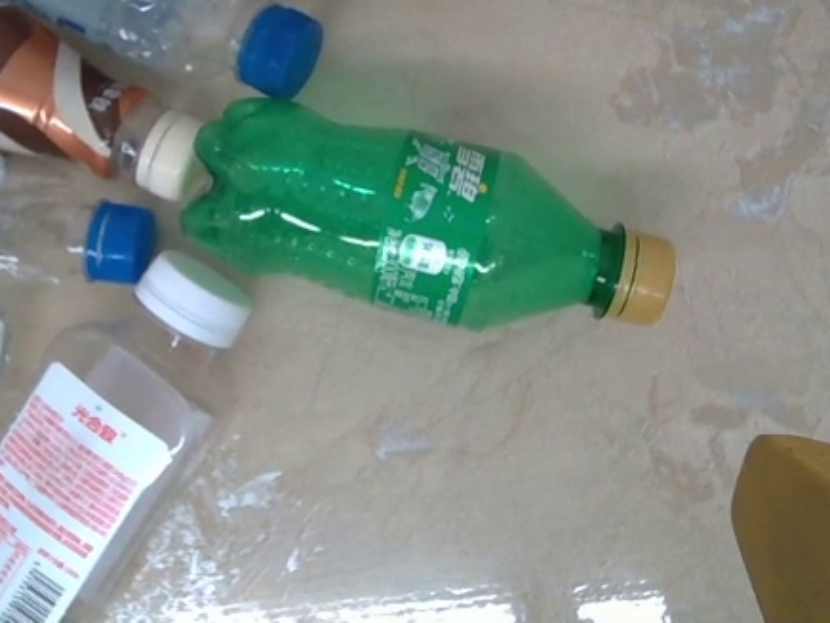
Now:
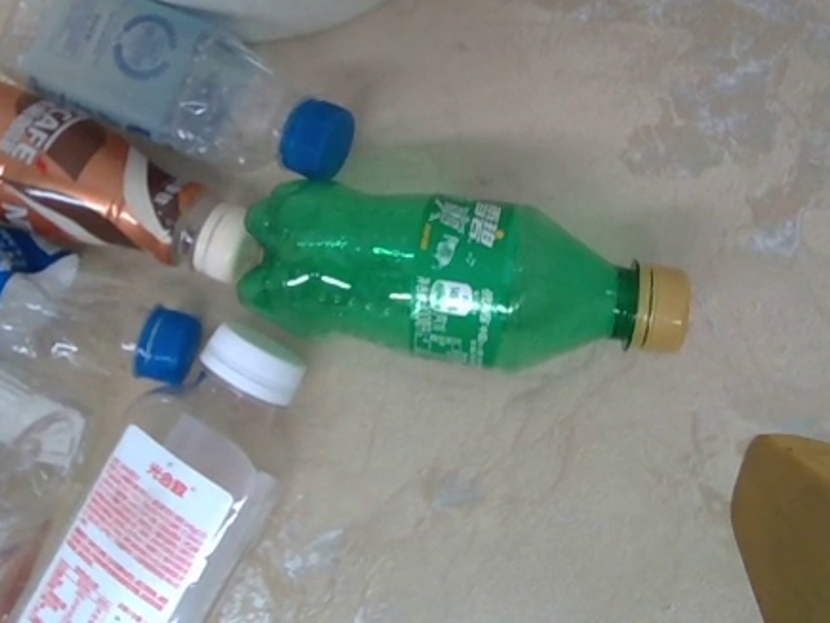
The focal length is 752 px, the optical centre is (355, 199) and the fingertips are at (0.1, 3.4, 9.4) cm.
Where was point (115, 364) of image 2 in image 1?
[63, 270]
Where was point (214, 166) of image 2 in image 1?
[158, 71]
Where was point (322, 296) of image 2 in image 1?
[278, 236]
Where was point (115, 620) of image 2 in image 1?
[34, 565]
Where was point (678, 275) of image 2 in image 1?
[665, 245]
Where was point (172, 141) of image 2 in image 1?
[111, 41]
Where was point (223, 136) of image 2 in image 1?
[171, 39]
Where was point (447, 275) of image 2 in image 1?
[421, 229]
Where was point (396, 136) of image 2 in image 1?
[367, 53]
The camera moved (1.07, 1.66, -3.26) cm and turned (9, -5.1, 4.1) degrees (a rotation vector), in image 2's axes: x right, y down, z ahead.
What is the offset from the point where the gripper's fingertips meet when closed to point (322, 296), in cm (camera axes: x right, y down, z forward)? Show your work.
Same point in image 1: (278, 236)
Lens distortion: small
Corrected for the turn = (278, 236) rotated by (-9, 5.1, -4.1) degrees = (352, 359)
Shift in y = 359 − 296 = 63 px
Pixels from centre = 359 − 199 = 160 px
Depth = (focal length × move down − pixels from centre × move ahead) / shift = (752 × 1.66 − 160 × (-3.26)) / 63 = (1248.32 − (-521.6)) / 63 = 1769.92 / 63 = 28.1 cm
Right of the camera = (x − centre x) × depth / focal length = (322 − 355) × 28.1 / 752 = -1.2 cm
Down from the camera = (y − centre y) × depth / focal length = (296 − 199) × 28.1 / 752 = 3.6 cm
From the fingertips = (right, down, depth) − fingertips = (-1.2, 3.6, 28.1) − (0.1, 3.4, 9.4) = (-1.3, 0.2, 18.7) cm
Would closing now pinch that exact spot? no
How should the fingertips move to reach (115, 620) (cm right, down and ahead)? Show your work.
Same point in image 1: (34, 565)
Lens distortion: small
Corrected for the turn = (34, 565) rotated by (-9, 5.1, -4.1) degrees = (116, 731)
Shift in y = 731 − 620 = 111 px
Pixels from centre = 731 − 199 = 532 px
Depth = (focal length × move down − pixels from centre × move ahead) / shift = (752 × 1.66 − 532 × (-3.26)) / 111 = (1248.32 − (-1734.32)) / 111 = 2982.64 / 111 = 26.9 cm
Right of the camera ≈ -8.7 cm
Down from the camera ≈ 15.3 cm
From the fingertips = (right, down, depth) − fingertips = (-8.7, 15.3, 26.9) − (0.1, 3.4, 9.4) = (-8.8, 11.9, 17.5) cm
Would closing now pinch that exact spot? no
